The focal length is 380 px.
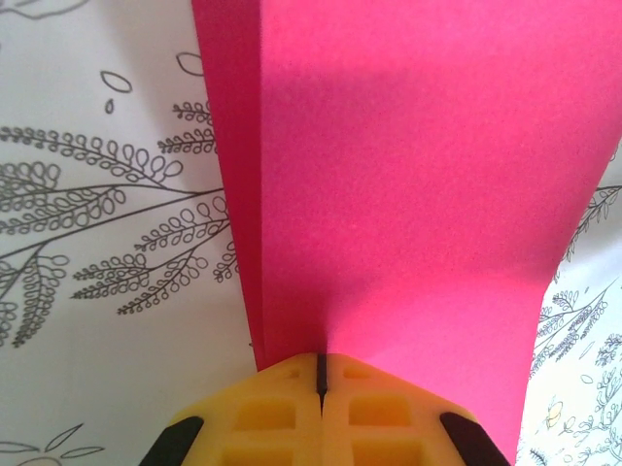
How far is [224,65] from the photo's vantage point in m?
0.065

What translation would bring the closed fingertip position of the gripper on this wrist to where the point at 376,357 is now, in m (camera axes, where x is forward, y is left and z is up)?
(0.008, -0.015, 0.001)

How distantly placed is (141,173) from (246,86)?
0.024m

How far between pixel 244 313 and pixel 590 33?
0.372 ft

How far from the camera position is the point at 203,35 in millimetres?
62

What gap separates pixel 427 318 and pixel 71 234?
0.088m

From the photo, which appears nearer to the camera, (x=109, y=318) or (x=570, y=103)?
(x=109, y=318)

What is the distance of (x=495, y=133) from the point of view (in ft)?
0.314

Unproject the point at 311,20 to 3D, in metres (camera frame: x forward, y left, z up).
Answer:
(0.067, 0.001, 0.038)

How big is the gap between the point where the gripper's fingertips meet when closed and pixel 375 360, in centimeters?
1.7

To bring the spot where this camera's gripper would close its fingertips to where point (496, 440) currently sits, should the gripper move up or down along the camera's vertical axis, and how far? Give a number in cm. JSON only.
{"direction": "down", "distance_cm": 4.7}

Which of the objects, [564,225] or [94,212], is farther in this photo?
[564,225]

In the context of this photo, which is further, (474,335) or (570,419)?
(570,419)

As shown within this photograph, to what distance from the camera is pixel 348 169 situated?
0.081m

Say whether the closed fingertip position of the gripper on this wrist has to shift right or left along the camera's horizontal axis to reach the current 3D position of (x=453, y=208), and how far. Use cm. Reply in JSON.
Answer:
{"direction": "right", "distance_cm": 3.4}

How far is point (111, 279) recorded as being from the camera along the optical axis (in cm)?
6.7

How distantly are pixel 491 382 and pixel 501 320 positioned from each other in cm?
2.5

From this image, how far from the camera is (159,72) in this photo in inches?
2.44

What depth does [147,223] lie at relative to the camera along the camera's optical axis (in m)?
0.068

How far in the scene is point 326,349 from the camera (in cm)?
9.3

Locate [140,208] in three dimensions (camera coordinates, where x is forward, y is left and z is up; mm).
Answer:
(66, 31, 4)

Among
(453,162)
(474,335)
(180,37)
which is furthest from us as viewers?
(474,335)

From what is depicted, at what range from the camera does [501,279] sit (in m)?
0.118

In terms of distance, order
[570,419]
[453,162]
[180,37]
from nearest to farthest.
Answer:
[180,37]
[453,162]
[570,419]

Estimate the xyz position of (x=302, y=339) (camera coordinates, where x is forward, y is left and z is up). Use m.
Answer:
(0.089, 0.003, -0.025)

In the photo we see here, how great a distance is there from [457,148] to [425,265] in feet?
0.101
